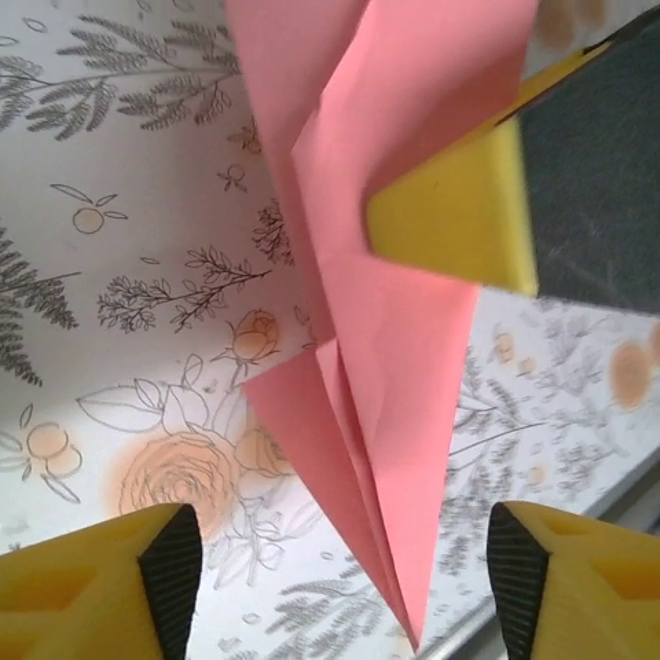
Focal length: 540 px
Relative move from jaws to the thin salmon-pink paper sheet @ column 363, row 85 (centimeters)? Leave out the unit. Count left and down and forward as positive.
[-0.5, -6.9, 6.0]
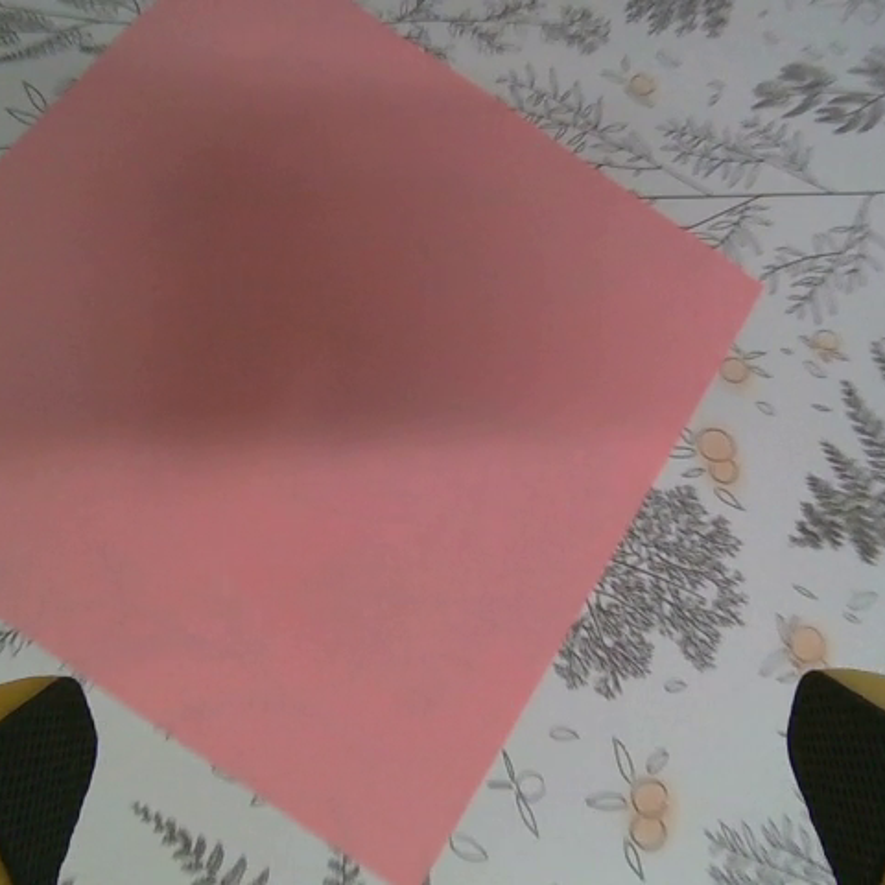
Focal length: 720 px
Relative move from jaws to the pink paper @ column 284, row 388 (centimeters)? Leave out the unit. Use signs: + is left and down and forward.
[3.9, -0.2, 10.8]
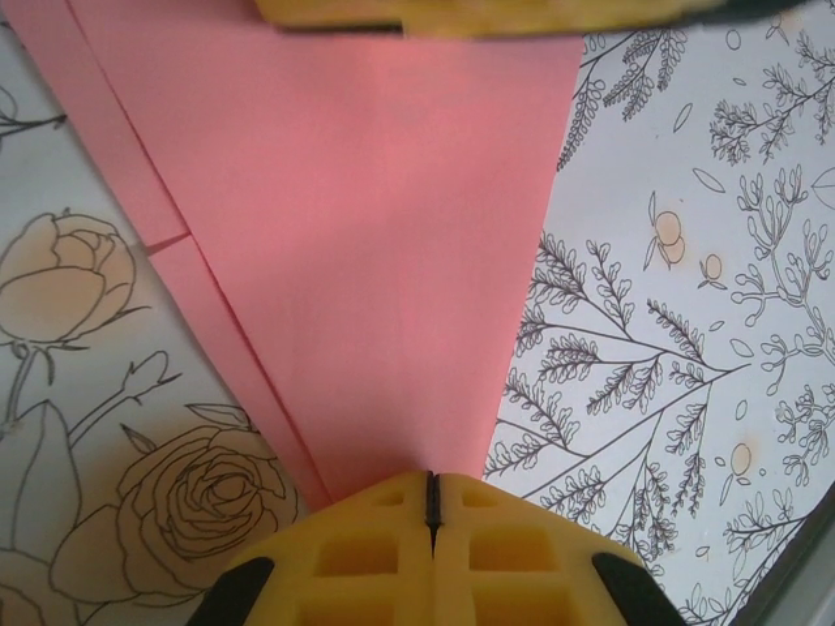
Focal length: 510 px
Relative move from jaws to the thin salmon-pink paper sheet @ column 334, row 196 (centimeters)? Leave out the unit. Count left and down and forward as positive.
[1.7, -5.2, 1.8]
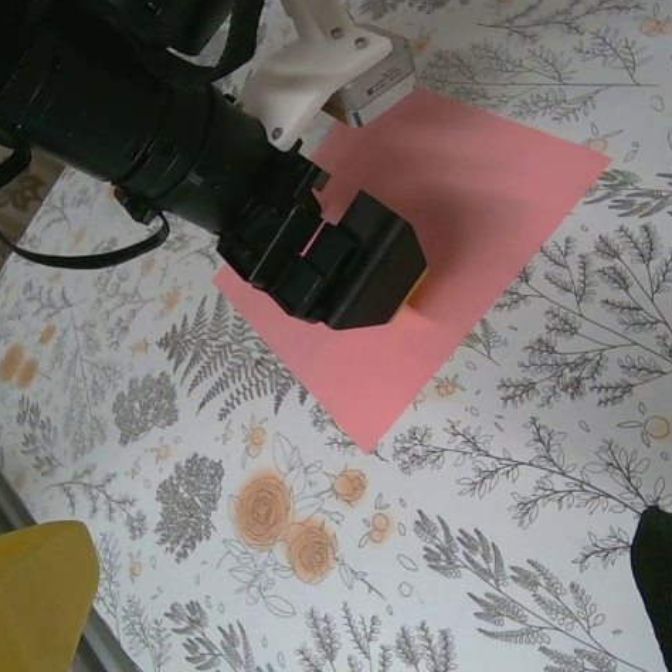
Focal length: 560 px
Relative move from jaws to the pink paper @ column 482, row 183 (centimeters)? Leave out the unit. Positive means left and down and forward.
[-6.9, -1.5, 25.0]
